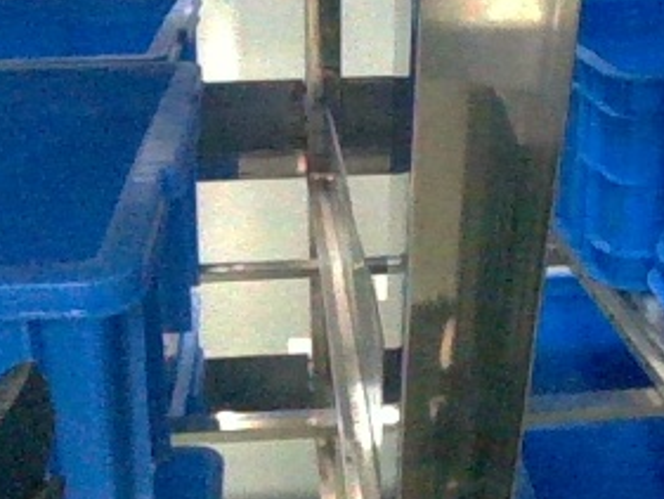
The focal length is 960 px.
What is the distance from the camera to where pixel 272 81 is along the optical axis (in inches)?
41.55

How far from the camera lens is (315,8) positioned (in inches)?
38.79

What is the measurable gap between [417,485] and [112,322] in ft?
0.477

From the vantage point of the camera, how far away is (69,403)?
1.259 feet

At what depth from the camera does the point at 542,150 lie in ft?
0.749

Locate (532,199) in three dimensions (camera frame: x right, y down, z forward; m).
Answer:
(0.050, -0.012, 0.235)

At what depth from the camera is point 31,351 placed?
36.6cm

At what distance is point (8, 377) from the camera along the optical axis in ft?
0.316

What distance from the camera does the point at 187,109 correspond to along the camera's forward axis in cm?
55.6

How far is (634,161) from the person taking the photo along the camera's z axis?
65.6cm

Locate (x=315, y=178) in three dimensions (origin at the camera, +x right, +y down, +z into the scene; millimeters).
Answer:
(-16, -72, 960)

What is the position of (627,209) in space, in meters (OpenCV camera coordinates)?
(0.211, -0.029, 0.675)

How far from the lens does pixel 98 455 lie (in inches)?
15.66
